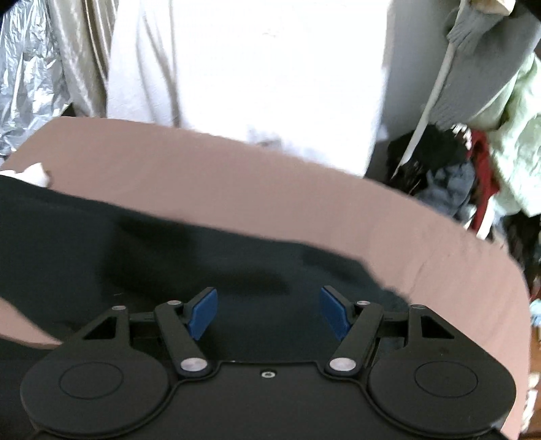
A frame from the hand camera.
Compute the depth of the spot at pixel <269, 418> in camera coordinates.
Close to 1.6 in.
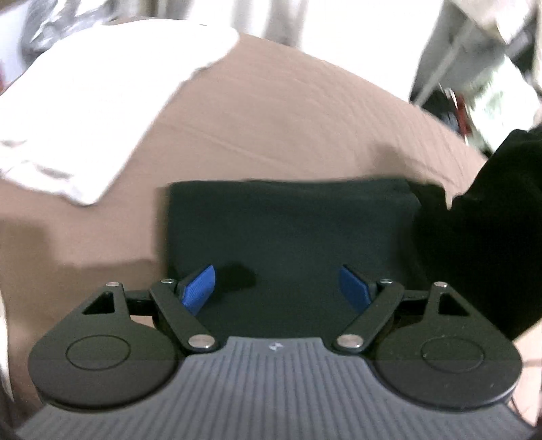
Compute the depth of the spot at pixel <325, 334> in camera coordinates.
Close to 8.0 in.
